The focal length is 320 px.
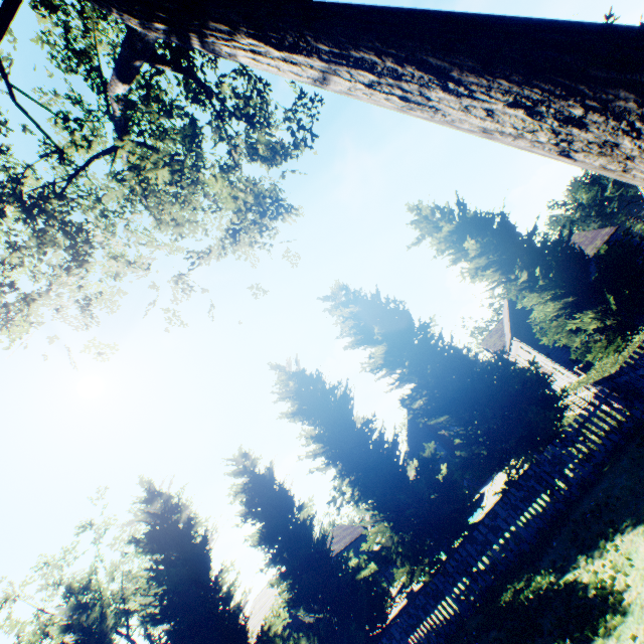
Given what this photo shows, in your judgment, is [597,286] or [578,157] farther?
[597,286]

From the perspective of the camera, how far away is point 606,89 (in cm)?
141

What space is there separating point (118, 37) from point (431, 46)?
36.9 feet

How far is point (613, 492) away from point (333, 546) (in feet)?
163

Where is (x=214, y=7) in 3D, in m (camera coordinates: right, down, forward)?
(-0.99, -2.90, 2.97)

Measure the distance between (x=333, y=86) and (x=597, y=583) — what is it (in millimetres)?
8499

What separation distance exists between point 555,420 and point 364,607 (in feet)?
32.4

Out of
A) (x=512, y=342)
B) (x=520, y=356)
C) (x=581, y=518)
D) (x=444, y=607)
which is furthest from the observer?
(x=520, y=356)

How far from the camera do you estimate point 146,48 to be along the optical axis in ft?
15.2

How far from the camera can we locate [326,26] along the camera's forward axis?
2244mm

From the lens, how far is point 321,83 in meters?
2.50

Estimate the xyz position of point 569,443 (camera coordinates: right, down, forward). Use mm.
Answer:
(7360, 3613, 9594)

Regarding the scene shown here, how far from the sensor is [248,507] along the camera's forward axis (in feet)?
51.1

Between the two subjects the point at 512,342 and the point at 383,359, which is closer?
the point at 383,359

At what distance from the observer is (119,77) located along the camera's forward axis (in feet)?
19.7

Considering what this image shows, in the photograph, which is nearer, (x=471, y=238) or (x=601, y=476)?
(x=601, y=476)

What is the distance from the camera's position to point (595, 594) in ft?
17.3

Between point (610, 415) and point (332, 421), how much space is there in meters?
9.51

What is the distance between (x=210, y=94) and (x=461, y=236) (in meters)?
12.7

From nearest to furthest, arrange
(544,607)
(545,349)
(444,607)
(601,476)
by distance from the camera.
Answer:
1. (544,607)
2. (601,476)
3. (444,607)
4. (545,349)

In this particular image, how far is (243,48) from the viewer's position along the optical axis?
9.45ft

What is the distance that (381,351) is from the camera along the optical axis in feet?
44.7

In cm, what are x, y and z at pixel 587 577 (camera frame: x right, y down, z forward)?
(495, 477, 602)
